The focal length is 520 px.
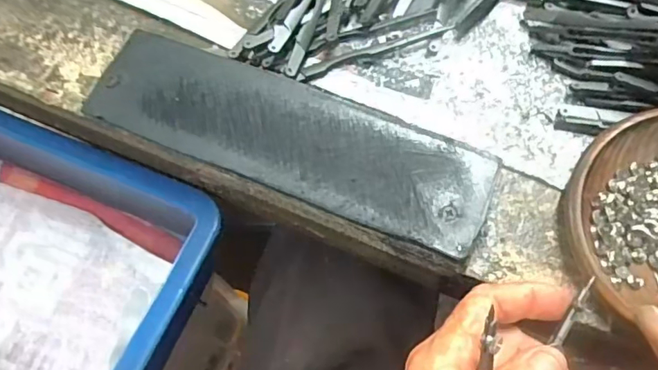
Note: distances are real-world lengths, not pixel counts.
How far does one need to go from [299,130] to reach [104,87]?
111 mm

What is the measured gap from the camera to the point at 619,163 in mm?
247

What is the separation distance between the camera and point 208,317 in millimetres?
468

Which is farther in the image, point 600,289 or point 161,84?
point 161,84

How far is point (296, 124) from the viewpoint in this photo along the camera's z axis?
0.866 feet

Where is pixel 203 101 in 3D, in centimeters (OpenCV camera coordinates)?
(-6.6, -4.4, 27.3)

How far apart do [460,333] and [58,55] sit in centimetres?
26.8

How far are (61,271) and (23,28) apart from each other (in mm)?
161

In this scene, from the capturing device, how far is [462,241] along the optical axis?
237 mm

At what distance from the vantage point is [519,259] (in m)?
0.243

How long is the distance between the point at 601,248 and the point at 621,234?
0.012 meters

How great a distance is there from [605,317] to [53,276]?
0.341m

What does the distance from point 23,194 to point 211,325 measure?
19.0 cm

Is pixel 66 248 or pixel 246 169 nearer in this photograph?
pixel 246 169

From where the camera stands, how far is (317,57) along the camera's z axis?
29.6cm

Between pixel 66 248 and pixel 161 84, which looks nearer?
pixel 161 84

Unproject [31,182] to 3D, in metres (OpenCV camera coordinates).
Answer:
(-0.224, -0.002, 0.393)

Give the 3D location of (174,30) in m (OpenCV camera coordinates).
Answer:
(-0.092, -0.092, 0.308)

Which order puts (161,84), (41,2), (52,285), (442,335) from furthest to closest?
1. (52,285)
2. (41,2)
3. (161,84)
4. (442,335)

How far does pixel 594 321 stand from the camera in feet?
0.757

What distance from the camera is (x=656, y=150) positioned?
0.246m

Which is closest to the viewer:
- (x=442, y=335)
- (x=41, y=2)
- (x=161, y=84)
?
(x=442, y=335)

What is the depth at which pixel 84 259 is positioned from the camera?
1.189 ft
